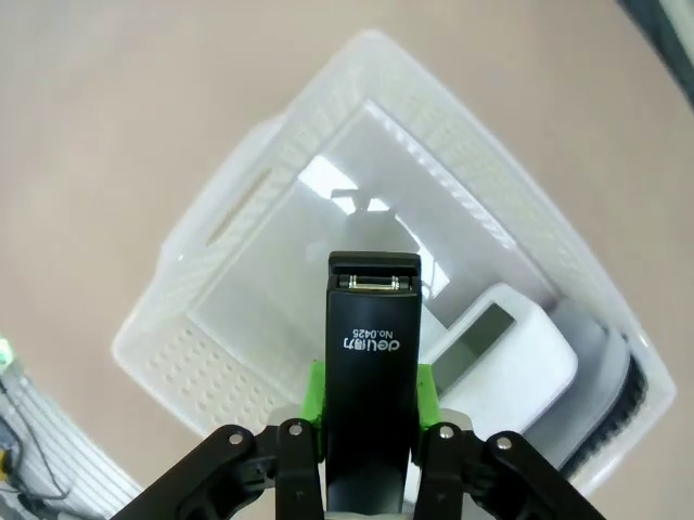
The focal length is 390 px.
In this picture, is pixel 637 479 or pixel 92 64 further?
pixel 637 479

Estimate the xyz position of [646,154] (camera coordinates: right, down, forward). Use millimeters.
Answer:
(229, -87, 229)

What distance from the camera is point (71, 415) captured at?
0.912 feet

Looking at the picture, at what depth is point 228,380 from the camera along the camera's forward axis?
237 millimetres

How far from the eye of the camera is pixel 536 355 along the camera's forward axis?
0.183 meters

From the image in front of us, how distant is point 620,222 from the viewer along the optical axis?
23.9 centimetres

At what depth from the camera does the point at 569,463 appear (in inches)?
6.34

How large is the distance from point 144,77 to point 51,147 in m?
0.101

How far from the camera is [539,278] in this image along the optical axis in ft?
0.808

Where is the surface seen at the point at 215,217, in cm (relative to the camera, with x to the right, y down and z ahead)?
(-6.2, -2.4, 17.5)

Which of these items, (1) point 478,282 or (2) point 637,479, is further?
(2) point 637,479

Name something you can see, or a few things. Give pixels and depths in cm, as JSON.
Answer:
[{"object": "stapler", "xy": [374, 359], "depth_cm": 10.9}, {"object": "box", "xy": [369, 233], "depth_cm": 24.5}, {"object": "pouch", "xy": [600, 374], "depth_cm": 17.4}]

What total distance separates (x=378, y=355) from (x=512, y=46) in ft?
0.767

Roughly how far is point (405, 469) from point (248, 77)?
0.238 m

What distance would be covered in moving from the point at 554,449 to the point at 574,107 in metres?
0.221

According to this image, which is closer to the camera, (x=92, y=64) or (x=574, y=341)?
(x=574, y=341)

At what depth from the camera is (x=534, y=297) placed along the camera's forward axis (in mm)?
249

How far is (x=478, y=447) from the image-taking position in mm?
98
